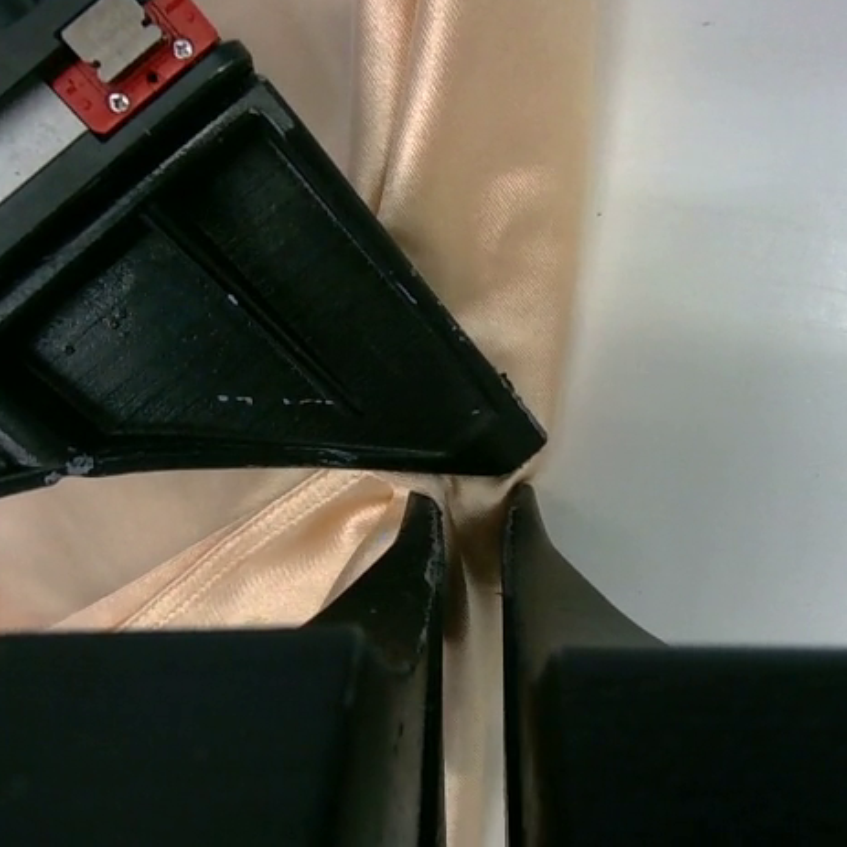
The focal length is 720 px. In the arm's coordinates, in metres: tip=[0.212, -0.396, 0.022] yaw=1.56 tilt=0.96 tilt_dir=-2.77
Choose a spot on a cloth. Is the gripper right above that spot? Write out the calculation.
Cloth: at (443, 83)
Spot straight below the gripper: (477, 500)
Error right in the picture ≈ -0.005 m
Error up in the picture ≈ 0.086 m
Picture right, in the arm's axes = (cos(yaw), sin(yaw)) = (cos(1.56), sin(1.56)) = (0.011, 1.000)
Picture up, in the arm's axes = (-sin(yaw), cos(yaw)) = (-1.000, 0.011)
Move = error right * picture right + error up * picture up = -0.005 * (0.011, 1.000) + 0.086 * (-1.000, 0.011) = (-0.086, -0.004) m
Target = tip + move = (0.212, -0.396) + (-0.086, -0.004) = (0.126, -0.400) m
Length of the move = sqrt((-0.086)^2 + (-0.004)^2) = 0.086 m
Lined up (within 0.02 m)? 0.086 >= 0.02, so no
